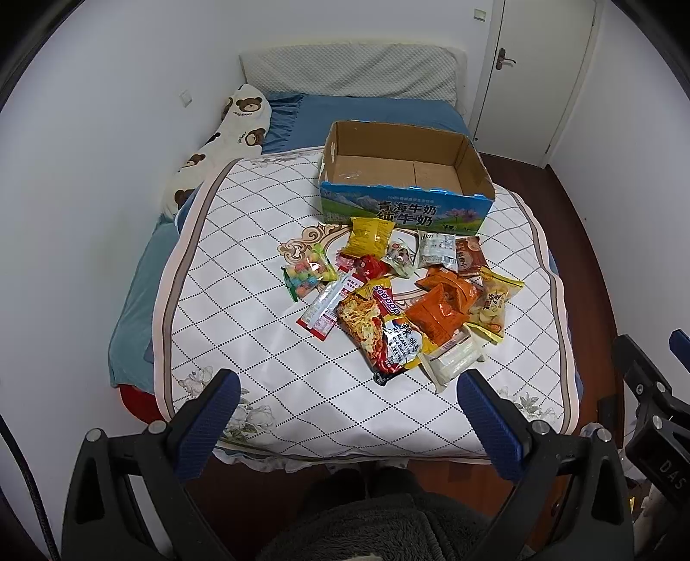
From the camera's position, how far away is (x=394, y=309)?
0.413 m

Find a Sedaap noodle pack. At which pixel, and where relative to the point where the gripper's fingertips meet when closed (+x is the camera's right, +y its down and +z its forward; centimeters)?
(380, 332), offset (5.0, 2.5, 26.8)

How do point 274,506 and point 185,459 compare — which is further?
point 274,506

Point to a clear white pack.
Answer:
[453, 360]

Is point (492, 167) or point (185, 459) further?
point (492, 167)

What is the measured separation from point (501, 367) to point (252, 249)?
1.600 feet

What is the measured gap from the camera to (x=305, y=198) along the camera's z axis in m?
0.503

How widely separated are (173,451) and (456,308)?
0.424 m

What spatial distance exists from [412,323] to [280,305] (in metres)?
0.221

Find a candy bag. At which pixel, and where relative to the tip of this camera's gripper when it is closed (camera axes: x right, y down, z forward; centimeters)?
(308, 271), offset (-6.6, -7.2, 32.4)

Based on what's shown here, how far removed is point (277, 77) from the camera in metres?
1.330

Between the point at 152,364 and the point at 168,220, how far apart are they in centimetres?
54.9

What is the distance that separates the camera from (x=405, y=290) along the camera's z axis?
1.479 feet

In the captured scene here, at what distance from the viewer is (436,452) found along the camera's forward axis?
1.189 ft

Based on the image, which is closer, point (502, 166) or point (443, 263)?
point (443, 263)

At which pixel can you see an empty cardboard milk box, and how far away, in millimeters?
[400, 207], 438 millimeters

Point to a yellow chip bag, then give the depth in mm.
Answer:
[369,235], 449 mm

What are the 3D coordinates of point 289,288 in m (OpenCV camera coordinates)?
(-0.098, -0.009, 0.443)

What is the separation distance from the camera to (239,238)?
0.454 meters

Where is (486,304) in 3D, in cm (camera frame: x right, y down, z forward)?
(23.2, 1.9, 39.9)

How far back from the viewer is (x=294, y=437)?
37.9cm

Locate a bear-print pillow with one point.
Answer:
[224, 138]

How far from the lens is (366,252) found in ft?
1.476
